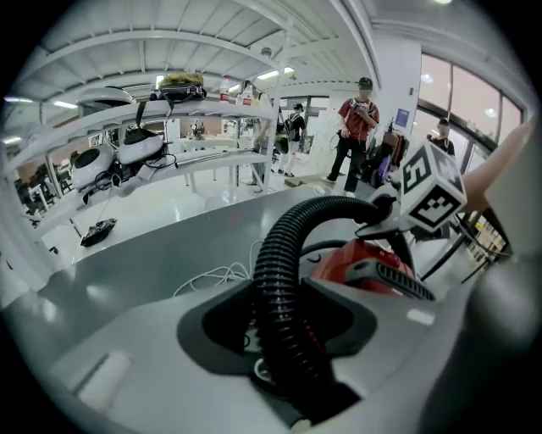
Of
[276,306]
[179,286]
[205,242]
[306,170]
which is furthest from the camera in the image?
[306,170]

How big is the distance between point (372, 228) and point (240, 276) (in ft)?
1.775

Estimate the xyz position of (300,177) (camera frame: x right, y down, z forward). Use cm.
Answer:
(51.9, -80.4, 251.0)

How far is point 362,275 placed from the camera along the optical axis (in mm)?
122

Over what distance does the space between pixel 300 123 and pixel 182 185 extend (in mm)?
2559

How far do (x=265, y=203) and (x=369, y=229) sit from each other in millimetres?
961

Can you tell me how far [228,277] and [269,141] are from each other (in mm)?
1069

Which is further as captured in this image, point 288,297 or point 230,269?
point 230,269

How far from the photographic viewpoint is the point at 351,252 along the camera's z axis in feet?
0.654

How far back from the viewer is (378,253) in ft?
0.642

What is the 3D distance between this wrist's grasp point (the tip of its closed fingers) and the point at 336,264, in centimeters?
11.8

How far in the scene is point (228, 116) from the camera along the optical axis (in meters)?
1.093

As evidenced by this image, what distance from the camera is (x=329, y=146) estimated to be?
313.6cm

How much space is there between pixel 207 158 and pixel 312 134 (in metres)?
4.492

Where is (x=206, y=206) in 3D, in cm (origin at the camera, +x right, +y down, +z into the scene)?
(-65.6, -10.3, 114.1)

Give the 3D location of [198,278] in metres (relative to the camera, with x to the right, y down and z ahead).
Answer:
(-0.343, 0.277, 0.497)

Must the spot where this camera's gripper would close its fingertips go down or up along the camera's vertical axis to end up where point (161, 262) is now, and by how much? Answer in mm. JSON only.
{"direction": "down", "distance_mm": 176}

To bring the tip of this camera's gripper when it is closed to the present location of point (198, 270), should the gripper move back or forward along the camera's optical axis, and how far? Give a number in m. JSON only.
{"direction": "forward", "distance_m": 0.417}

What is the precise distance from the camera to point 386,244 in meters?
0.870

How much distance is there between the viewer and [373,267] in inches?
4.66

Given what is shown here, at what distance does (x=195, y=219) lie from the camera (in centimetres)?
80.7

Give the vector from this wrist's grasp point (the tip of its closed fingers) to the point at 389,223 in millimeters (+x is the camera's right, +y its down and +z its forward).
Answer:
(176, -43, 53)

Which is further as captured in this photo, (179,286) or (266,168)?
(266,168)

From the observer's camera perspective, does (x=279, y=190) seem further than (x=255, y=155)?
Yes

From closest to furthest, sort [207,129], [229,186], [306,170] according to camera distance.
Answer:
[229,186], [306,170], [207,129]

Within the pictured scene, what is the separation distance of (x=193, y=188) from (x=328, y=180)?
2.140 meters

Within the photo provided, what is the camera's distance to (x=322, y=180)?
2.194m
